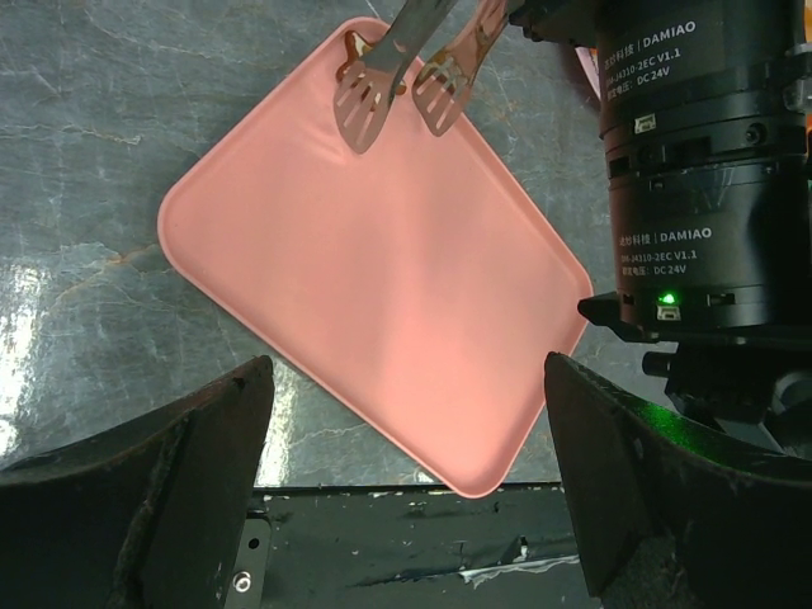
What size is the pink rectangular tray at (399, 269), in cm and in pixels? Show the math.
Physical span ≈ 30.7 cm
Edge pixels: (249, 114), (538, 414)
Span in the image = √((538 - 249)² + (414 - 114)²) = 417 px
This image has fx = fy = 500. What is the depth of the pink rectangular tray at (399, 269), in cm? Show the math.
Distance from the camera = focal length · physical span / span in the image = 500 · 30.7 / 417 = 36.8 cm
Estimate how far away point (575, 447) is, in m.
0.120
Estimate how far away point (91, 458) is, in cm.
7.7
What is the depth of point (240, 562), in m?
0.287
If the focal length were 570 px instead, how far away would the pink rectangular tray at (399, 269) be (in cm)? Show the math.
Distance from the camera = focal length · physical span / span in the image = 570 · 30.7 / 417 = 42.0 cm
